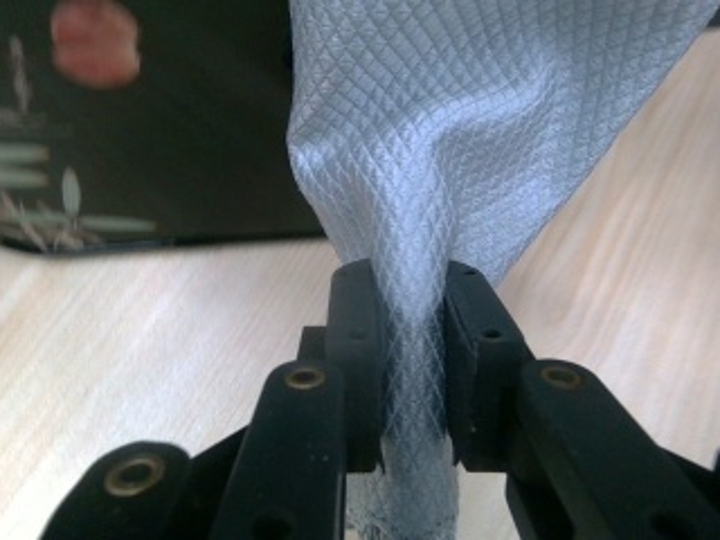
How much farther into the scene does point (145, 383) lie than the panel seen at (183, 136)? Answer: about 3.7 cm
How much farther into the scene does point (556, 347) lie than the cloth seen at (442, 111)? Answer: about 8.8 cm
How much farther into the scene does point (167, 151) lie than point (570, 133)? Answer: about 2.4 cm
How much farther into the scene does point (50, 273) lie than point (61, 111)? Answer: about 5.4 cm
